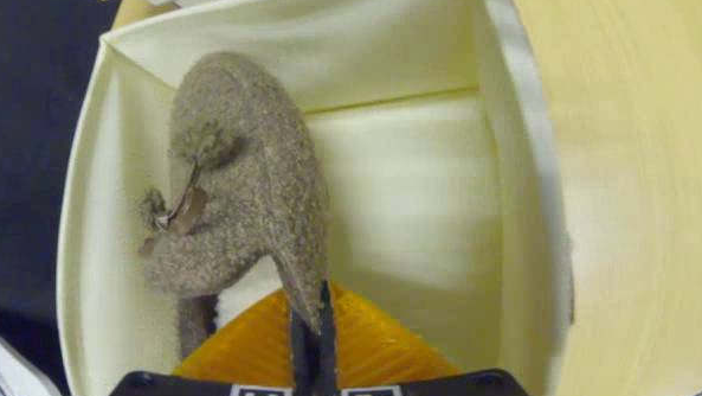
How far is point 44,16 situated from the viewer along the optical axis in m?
0.498

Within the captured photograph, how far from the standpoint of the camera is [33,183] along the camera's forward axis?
607mm

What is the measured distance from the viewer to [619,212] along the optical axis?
0.208 metres

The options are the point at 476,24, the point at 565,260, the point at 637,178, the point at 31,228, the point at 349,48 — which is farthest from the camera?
the point at 31,228

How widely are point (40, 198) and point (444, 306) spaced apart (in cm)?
82.4

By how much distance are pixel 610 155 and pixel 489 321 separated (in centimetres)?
14.6

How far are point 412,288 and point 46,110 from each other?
79.6 cm

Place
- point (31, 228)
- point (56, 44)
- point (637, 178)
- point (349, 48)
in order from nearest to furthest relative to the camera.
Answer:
point (349, 48), point (637, 178), point (56, 44), point (31, 228)

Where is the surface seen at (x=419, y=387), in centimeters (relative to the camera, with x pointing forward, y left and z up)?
(7.7, -1.6, -5.2)

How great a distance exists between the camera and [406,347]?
104 mm

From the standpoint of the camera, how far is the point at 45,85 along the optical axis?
1.861 feet

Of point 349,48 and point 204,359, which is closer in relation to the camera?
point 204,359

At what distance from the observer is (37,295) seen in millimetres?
647

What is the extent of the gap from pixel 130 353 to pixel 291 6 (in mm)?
212

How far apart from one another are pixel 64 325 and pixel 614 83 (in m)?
0.372

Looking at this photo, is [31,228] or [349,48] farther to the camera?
[31,228]

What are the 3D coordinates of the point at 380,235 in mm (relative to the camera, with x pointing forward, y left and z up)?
(247, -19, -28)

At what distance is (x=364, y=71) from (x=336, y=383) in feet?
0.568

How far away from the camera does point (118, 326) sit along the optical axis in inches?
6.26

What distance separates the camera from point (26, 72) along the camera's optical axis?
0.517 metres

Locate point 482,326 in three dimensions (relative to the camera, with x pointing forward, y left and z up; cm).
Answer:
(21.9, -8.2, -9.7)

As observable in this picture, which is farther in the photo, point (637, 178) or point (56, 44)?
point (56, 44)

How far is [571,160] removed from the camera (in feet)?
0.733
